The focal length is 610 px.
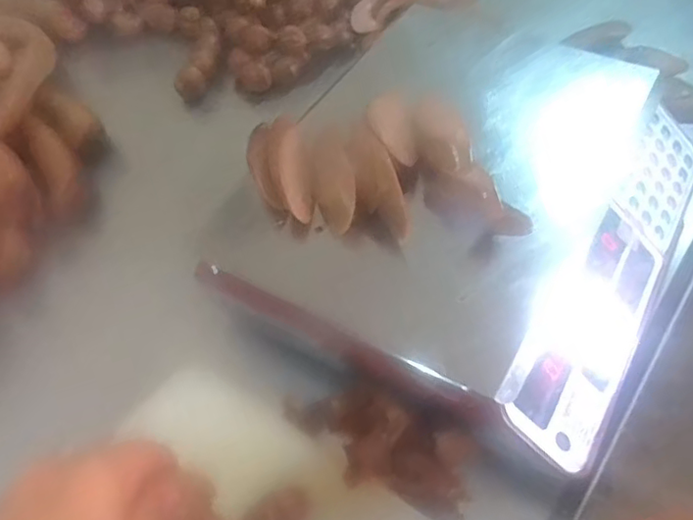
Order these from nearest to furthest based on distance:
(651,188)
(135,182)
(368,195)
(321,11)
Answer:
(368,195) < (651,188) < (135,182) < (321,11)

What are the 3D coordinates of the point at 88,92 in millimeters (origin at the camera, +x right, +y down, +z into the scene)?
(-309, -203, 786)

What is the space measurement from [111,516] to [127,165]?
0.507 meters

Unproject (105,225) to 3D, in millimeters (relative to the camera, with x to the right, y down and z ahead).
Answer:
(-241, -35, 651)

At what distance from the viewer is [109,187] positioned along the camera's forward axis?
678mm

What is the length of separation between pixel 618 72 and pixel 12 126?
0.589 meters

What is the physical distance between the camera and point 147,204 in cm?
66.1

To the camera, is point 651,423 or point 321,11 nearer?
point 321,11

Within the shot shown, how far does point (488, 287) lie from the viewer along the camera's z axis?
436 millimetres

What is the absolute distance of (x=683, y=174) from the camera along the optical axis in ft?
1.718

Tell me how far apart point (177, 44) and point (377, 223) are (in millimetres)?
547

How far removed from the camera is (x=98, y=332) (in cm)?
58.8

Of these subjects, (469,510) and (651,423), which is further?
(651,423)

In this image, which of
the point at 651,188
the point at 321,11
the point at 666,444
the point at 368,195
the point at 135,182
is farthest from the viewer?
the point at 666,444

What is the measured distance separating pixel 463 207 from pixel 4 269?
1.386 feet

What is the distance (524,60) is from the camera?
0.539 metres

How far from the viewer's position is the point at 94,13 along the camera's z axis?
0.804m

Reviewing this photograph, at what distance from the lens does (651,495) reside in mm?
1216

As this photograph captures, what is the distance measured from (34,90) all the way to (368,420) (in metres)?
0.525

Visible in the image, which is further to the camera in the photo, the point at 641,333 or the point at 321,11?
the point at 321,11

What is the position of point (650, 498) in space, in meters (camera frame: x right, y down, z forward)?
(0.636, 0.500, 1.214)

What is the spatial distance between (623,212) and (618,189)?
0.019 m

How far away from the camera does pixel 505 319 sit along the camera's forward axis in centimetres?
43.1
